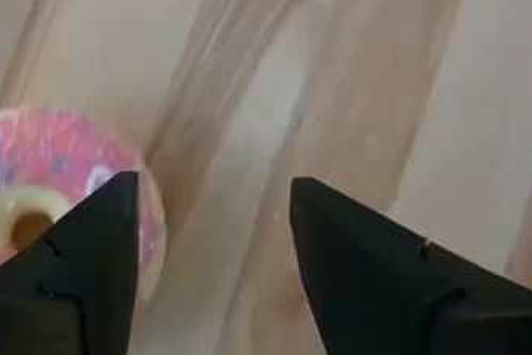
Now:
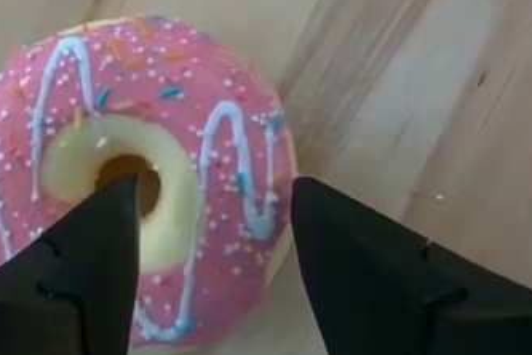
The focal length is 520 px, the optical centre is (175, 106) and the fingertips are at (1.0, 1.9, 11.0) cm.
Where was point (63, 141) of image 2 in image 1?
out of view
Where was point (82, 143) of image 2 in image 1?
out of view
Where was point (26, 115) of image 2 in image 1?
out of view
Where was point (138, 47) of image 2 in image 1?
[32, 132]
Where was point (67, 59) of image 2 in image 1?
out of view
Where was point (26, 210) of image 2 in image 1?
out of view
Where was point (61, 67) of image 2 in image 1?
out of view
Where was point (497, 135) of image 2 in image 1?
[313, 165]
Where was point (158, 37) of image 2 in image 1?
[47, 123]
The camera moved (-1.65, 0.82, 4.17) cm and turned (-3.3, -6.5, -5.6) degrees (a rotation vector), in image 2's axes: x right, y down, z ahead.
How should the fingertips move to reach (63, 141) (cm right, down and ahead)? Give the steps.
Match in image 1: out of view, so can't triangulate
Depth ≈ 11.1 cm
Right of the camera = (x − centre x) × depth / focal length = (63 − 175) × 11.1 / 520 = -2.4 cm
Down from the camera = (y − centre y) × depth / focal length = (141 − 106) × 11.1 / 520 = 0.7 cm
From the fingertips = (right, down, depth) − fingertips = (-2.4, 0.7, 11.1) − (1.0, 1.9, 11.0) = (-3.4, -1.2, 0.1) cm
Between the fingers? maybe
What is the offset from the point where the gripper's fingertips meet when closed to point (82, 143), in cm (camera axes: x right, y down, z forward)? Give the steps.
Match in image 1: out of view, so can't triangulate
Depth ≈ 11.2 cm
Right of the camera = (x − centre x) × depth / focal length = (82 − 175) × 11.2 / 520 = -2.0 cm
Down from the camera = (y − centre y) × depth / focal length = (143 − 106) × 11.2 / 520 = 0.8 cm
From the fingertips = (right, down, depth) − fingertips = (-2.0, 0.8, 11.2) − (1.0, 1.9, 11.0) = (-3.0, -1.1, 0.2) cm
Between the fingers? maybe
